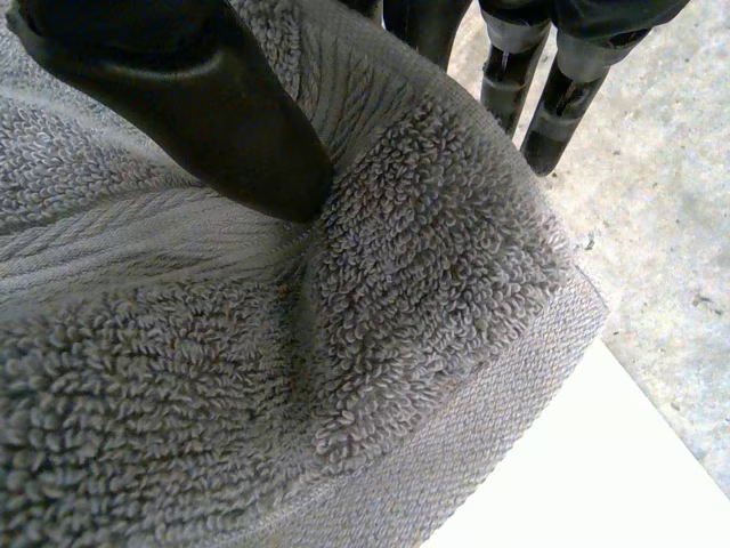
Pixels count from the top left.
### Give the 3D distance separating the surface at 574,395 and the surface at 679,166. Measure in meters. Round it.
Just about 0.27 m.

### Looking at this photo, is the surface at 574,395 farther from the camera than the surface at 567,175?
no

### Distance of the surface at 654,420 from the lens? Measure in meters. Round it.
Estimated at 0.47 m.

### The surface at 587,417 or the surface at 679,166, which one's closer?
The surface at 587,417 is closer.

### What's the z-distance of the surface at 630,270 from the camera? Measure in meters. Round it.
Estimated at 0.50 m.

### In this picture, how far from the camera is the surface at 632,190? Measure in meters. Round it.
That's 0.49 m.

